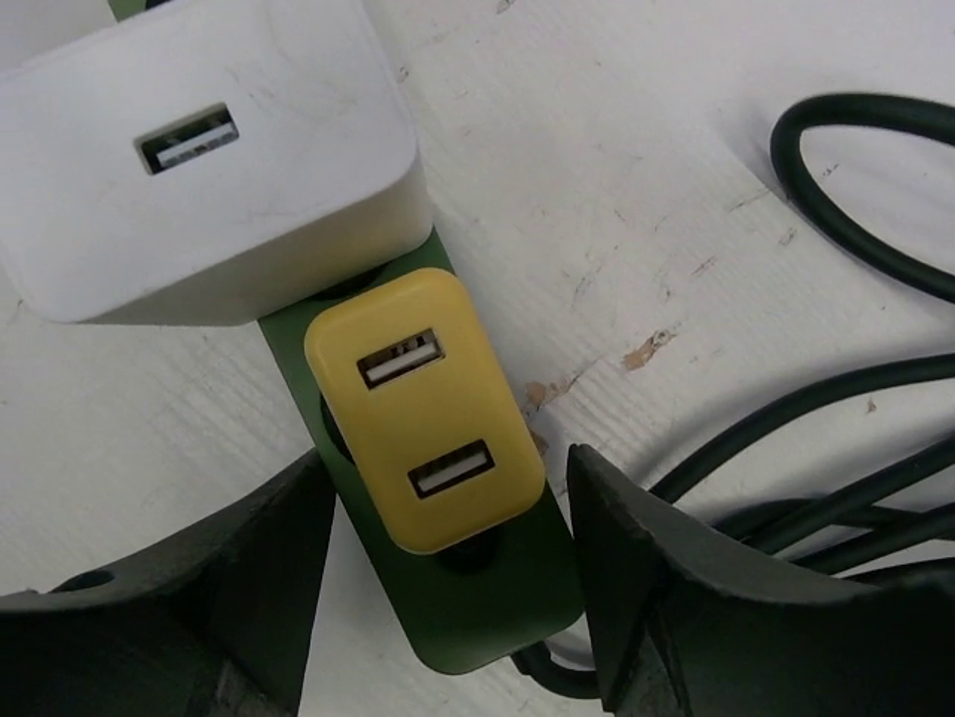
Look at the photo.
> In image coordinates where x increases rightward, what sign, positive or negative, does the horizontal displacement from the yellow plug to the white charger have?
negative
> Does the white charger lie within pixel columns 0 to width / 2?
yes
